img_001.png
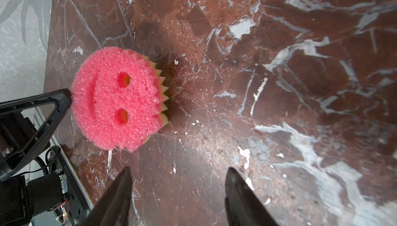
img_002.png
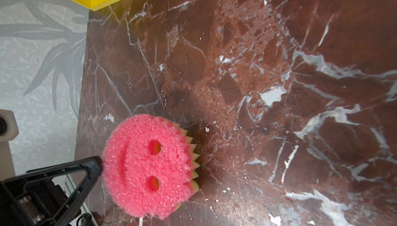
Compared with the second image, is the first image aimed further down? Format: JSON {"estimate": "yes"}
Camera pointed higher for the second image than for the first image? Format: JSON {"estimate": "yes"}
